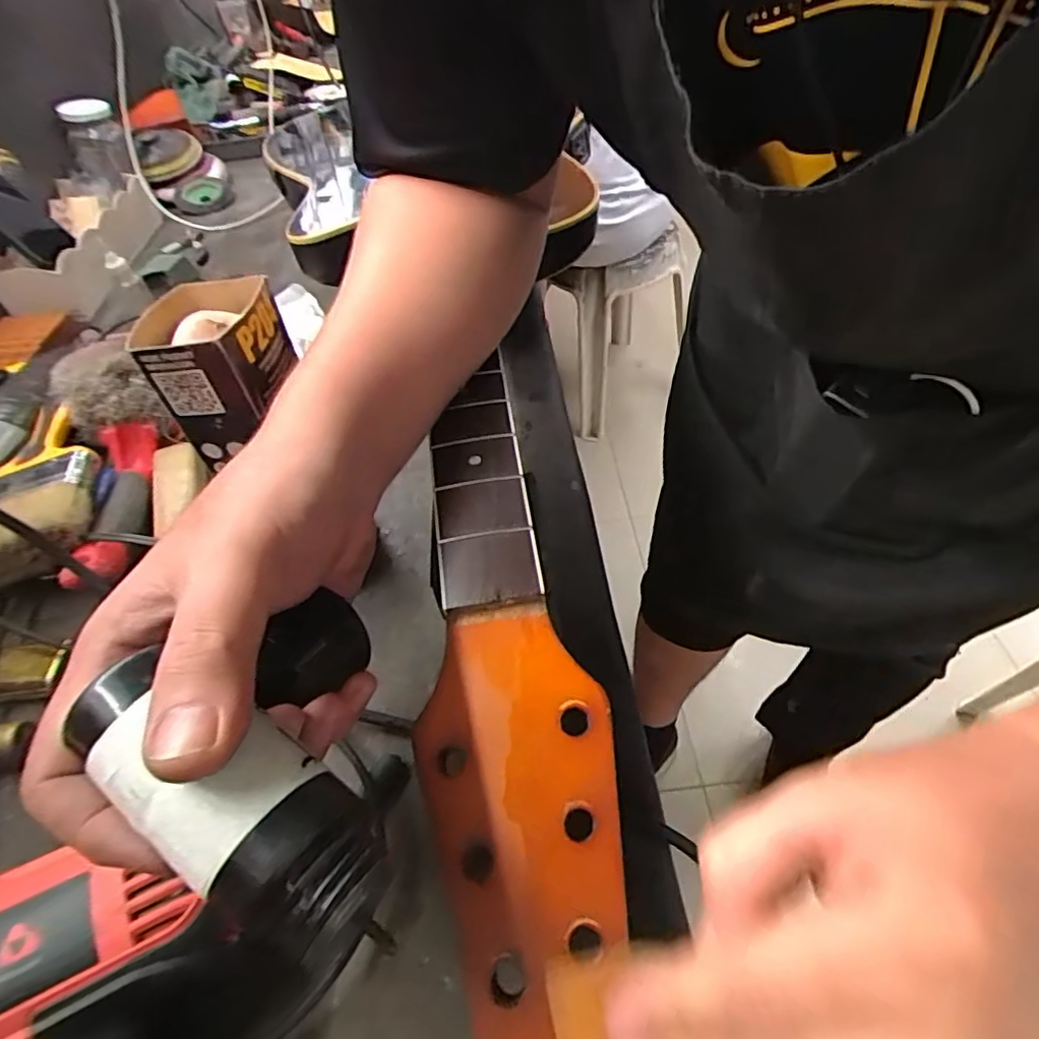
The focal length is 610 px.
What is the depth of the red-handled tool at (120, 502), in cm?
45.4
